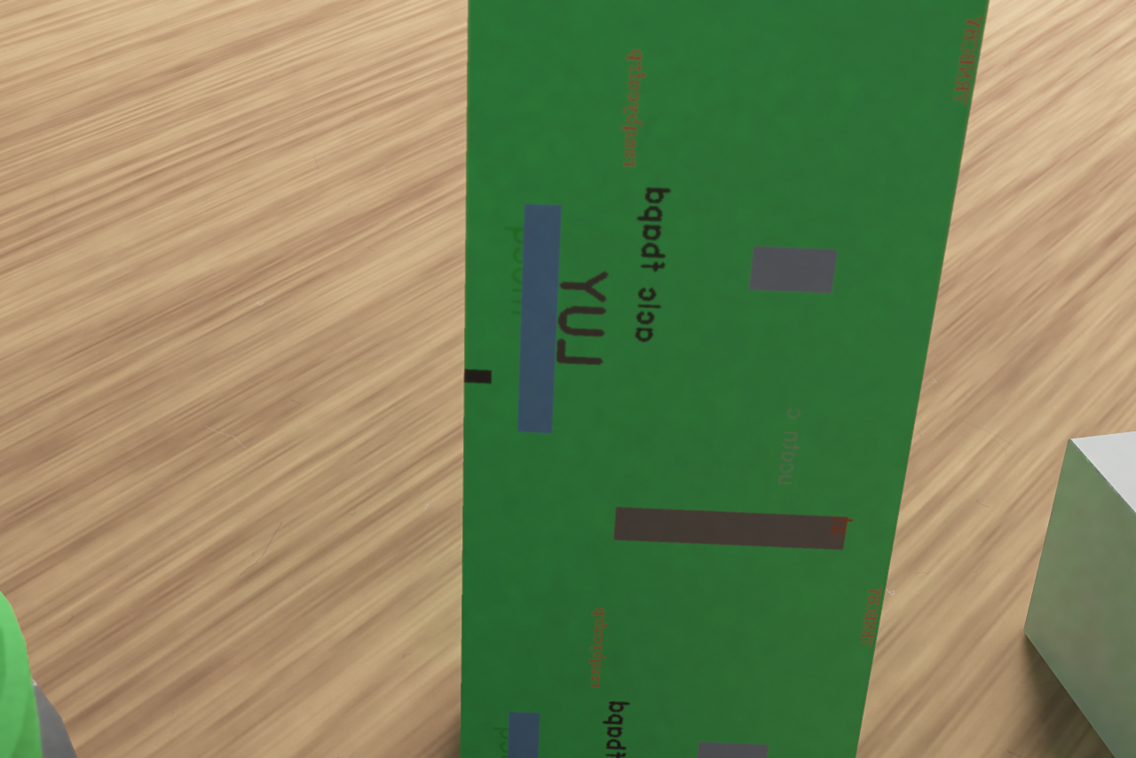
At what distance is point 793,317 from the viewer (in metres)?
0.248

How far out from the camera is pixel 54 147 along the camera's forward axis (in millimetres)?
612

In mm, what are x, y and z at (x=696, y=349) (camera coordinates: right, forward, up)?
(19, 251, 4)

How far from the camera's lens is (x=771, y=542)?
10.62 inches

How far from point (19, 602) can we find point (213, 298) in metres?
0.147

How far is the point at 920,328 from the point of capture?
0.249 metres

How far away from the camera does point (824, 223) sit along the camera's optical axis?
0.240 meters

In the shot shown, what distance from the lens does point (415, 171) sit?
23.91 inches

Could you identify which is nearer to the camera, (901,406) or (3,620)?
(3,620)

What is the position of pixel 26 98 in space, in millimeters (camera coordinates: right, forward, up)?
(-205, 648, 106)

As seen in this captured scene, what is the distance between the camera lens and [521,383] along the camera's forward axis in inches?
10.04

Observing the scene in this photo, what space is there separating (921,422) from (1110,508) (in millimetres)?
121

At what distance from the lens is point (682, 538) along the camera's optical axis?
0.885 feet

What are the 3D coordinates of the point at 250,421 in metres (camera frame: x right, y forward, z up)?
(-0.087, 0.469, -0.012)

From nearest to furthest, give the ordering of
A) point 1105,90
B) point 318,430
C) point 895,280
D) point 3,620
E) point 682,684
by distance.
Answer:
1. point 3,620
2. point 895,280
3. point 682,684
4. point 318,430
5. point 1105,90

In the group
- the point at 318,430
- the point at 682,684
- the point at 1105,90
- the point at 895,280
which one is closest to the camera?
the point at 895,280

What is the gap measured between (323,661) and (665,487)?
0.149 m

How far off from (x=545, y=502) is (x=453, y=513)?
173 millimetres

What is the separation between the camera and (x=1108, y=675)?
37.1cm

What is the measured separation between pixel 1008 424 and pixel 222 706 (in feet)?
0.770

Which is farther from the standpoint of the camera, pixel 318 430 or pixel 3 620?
pixel 318 430

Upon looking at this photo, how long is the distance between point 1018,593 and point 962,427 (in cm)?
7.3
